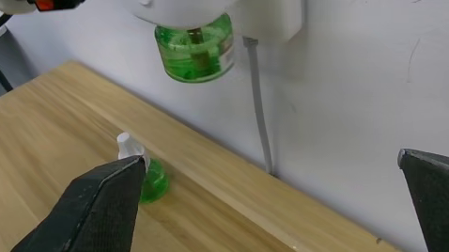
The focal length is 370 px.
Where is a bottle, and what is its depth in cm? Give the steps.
Location: (198, 55)
Edges: (162, 57), (232, 45)
Apparent size = √((232 − 162)² + (57 − 45)²) = 71 px
Physical size ≈ 4.0 cm
Distance = focal length × physical size ÷ apparent size = 370 × 4.0 ÷ 71 = 20.8 cm
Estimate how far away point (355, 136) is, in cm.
25.3
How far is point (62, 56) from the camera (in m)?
0.649
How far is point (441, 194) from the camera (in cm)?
8.3
